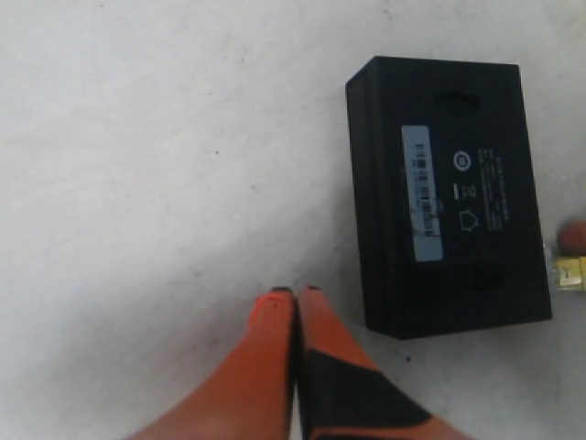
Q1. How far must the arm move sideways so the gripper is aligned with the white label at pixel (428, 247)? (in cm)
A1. right: 3.7

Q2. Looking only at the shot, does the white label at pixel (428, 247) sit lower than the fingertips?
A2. no

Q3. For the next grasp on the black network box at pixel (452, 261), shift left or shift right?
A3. right

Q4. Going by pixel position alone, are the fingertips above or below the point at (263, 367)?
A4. above

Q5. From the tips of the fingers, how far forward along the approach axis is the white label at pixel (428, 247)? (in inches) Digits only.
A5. 0.6

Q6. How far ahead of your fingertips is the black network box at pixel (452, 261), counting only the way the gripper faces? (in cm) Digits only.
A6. 1.5

